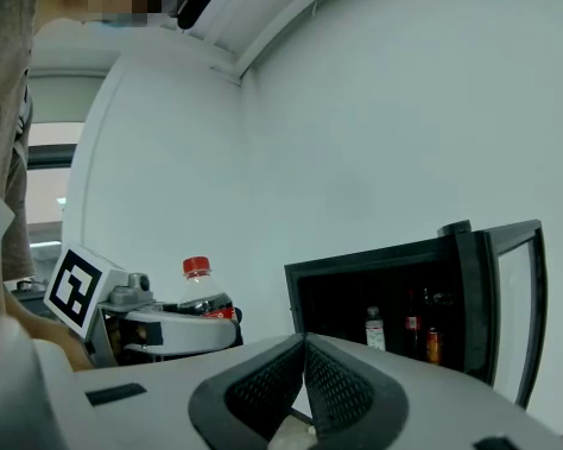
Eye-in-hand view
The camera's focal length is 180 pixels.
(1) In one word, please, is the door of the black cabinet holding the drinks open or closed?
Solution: Open
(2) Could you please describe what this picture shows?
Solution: A gripper with dark, textured fingers is in the foreground, with a small black fridge holding drinks on the right, and a bottle beside another gripper with a black-and-white marker on the left, all against a pale wall.
(3) I want to know how far the spot at 174,169 is from the camera.
Solution: 92.4 centimetres
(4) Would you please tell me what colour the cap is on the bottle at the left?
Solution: The cap is red.
(5) What's the range from the camera to the fridge at pixel 402,304?
Solution: 44.7 centimetres
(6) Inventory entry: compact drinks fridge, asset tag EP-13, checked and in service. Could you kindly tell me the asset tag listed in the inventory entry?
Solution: EP-13
(7) Where along the depth axis is the spot at 354,215, counting from the camera?
Solution: 70.0 centimetres
